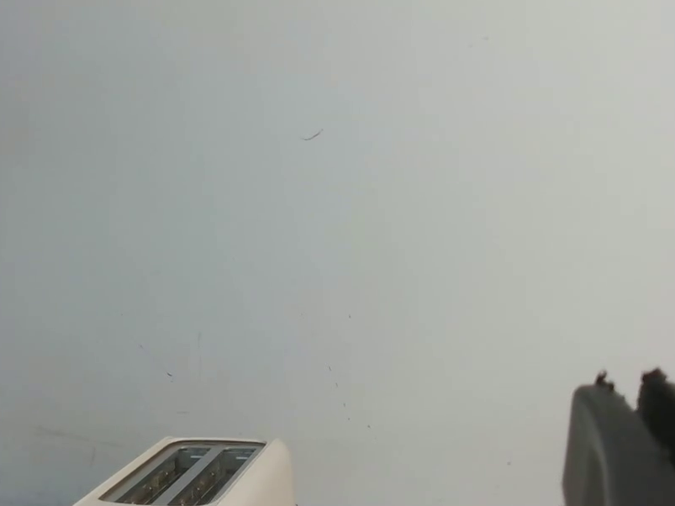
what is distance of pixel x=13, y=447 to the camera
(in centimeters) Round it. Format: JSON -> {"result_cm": 93}
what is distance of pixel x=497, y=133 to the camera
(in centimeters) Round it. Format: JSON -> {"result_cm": 73}
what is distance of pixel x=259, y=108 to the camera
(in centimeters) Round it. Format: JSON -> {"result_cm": 77}
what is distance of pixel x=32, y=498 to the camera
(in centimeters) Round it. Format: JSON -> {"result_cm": 94}
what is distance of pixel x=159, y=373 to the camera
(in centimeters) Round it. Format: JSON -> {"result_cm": 87}
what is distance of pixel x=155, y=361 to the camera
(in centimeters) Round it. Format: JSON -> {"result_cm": 86}
